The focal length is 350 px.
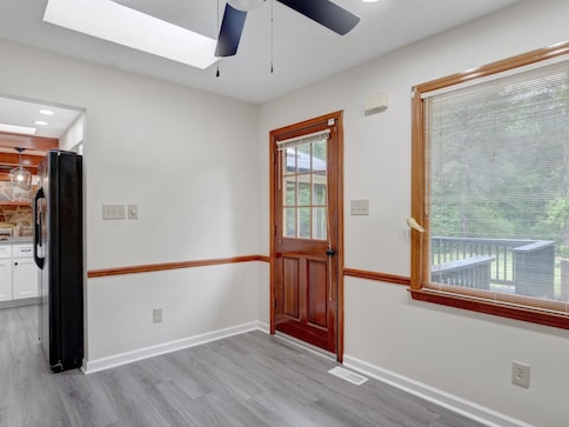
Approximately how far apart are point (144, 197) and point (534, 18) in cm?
294

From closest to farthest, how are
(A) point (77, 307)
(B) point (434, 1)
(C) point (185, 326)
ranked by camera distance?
(B) point (434, 1)
(A) point (77, 307)
(C) point (185, 326)

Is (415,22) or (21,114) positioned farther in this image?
(21,114)

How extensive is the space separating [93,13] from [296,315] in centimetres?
297

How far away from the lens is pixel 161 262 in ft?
10.2

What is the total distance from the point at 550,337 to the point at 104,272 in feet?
9.95

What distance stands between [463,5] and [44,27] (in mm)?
2585

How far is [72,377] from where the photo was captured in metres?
2.59

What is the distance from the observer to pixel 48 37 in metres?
2.31

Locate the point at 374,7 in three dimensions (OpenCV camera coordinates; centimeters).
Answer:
(52, -120, 209)

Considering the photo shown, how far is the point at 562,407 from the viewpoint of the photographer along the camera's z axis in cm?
191

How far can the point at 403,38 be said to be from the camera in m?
2.47

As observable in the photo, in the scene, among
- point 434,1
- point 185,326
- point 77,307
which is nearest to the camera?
point 434,1

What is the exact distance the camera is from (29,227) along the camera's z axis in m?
6.01

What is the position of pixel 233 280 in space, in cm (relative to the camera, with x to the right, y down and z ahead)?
(-55, 72, 367)

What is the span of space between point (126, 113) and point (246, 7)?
1898mm

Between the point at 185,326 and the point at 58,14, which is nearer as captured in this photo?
the point at 58,14

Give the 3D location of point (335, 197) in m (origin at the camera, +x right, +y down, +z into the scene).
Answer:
(0.44, -0.14, 3.06)

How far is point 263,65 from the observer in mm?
2843

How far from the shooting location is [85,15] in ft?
7.52

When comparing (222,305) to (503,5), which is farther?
(222,305)

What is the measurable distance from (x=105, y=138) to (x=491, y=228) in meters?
2.88

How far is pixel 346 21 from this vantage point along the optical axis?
1.69 m
